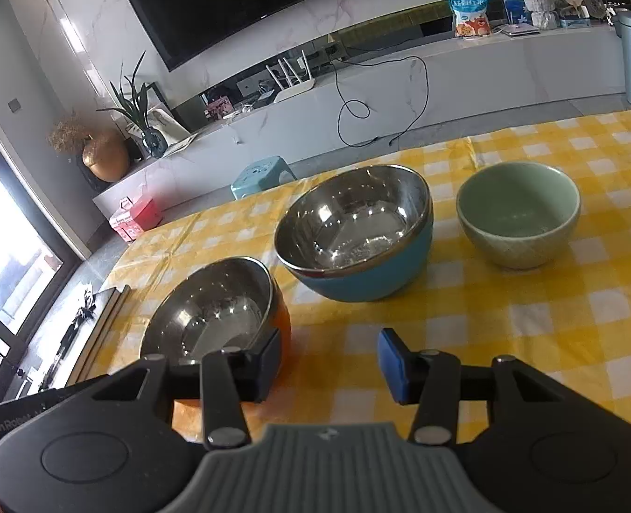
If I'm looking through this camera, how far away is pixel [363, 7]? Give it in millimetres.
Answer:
Approximately 1245 millimetres.
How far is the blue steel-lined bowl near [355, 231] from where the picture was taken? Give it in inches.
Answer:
11.4 inches.
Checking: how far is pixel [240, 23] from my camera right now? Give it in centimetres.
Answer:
Maybe 130.1 centimetres.
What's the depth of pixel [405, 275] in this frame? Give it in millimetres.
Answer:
Around 242 millimetres.
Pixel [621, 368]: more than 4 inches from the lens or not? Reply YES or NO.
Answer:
YES.
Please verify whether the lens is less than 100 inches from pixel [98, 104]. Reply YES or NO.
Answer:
YES.
